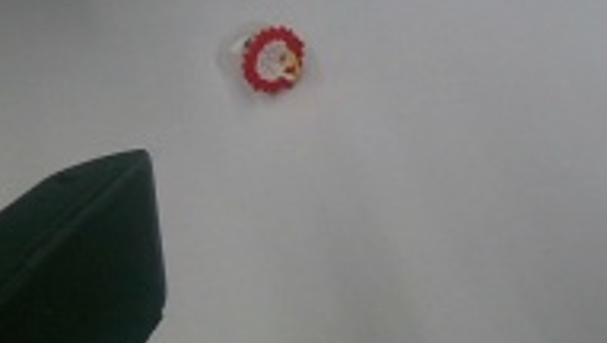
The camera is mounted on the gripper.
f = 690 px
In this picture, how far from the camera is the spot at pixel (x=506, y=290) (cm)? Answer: 20.1cm or so.
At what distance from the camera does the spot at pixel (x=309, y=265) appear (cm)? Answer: It's roughly 21.4cm from the lens.
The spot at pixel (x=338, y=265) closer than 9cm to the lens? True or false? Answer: False.
